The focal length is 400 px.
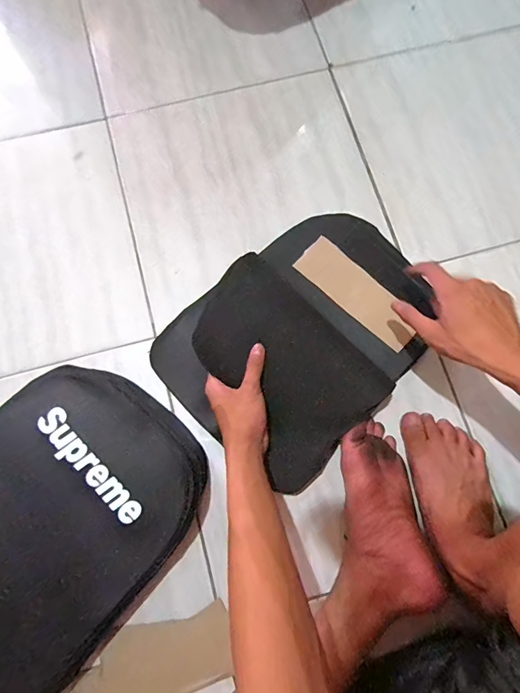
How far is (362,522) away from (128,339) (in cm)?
40.1

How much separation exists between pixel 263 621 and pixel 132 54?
0.857 m

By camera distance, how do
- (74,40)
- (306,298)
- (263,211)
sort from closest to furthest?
(306,298), (263,211), (74,40)

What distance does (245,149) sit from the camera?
0.652m

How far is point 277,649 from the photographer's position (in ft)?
1.004

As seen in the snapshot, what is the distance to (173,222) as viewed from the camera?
626mm

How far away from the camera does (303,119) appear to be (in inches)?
25.73

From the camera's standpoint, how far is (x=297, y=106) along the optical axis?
2.155 feet

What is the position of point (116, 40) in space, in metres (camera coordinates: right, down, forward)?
(-0.253, -0.539, 0.703)

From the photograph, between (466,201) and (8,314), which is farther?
(466,201)

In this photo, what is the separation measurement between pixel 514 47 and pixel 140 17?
66.7cm

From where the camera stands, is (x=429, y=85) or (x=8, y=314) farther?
(x=429, y=85)

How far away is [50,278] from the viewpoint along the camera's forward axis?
61.5 cm

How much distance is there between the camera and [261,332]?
1.788 feet

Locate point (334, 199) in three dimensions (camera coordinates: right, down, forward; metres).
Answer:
(0.118, -0.234, 0.635)

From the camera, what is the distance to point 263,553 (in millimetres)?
369

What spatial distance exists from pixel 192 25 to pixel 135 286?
48.6 centimetres

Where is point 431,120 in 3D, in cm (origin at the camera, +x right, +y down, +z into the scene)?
(28.9, -38.1, 67.3)

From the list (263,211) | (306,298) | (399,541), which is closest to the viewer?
(399,541)

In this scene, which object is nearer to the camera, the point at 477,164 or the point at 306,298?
the point at 306,298

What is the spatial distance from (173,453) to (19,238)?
422 millimetres

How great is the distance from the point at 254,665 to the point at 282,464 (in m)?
0.235

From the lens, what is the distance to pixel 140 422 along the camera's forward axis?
0.525 metres
